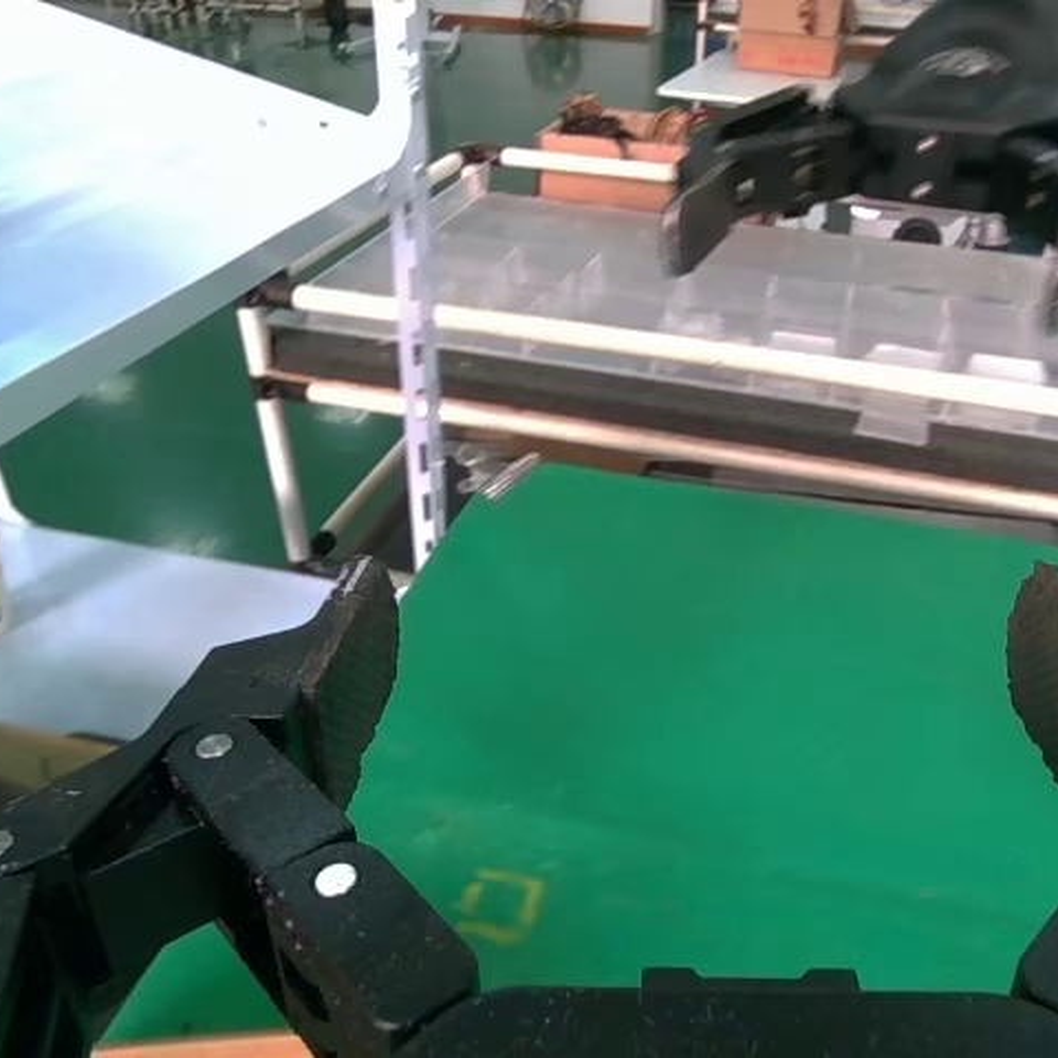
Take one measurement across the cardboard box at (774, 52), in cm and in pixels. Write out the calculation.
Real size ≈ 39.0 cm
Endpoints: (736, 48), (841, 59)
Size in the image = sqrt((841 - 736)^2 + (59 - 48)^2) = 106 px
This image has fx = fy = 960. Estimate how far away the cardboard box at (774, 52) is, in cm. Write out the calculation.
Depth = focal length * real size / size in the image = 960 * 39.0 / 106 = 353.2 cm
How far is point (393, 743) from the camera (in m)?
0.586
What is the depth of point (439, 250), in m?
1.268
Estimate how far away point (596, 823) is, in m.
0.549
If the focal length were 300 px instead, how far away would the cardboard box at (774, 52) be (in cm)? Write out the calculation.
Depth = focal length * real size / size in the image = 300 * 39.0 / 106 = 110.4 cm
